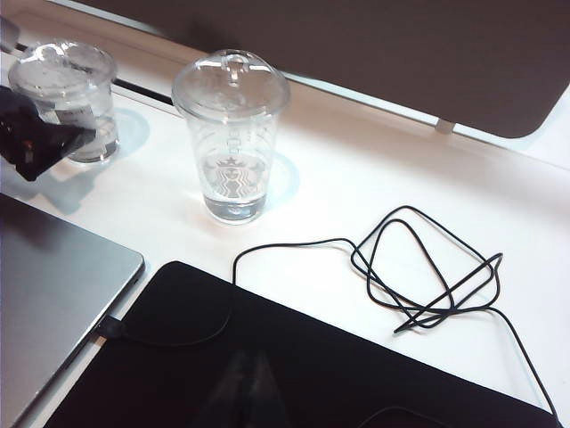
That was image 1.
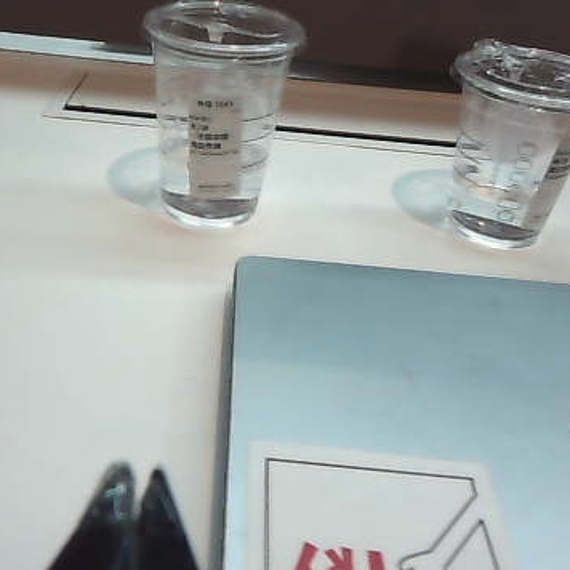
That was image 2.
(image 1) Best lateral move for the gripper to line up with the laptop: left.
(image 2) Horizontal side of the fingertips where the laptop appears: right
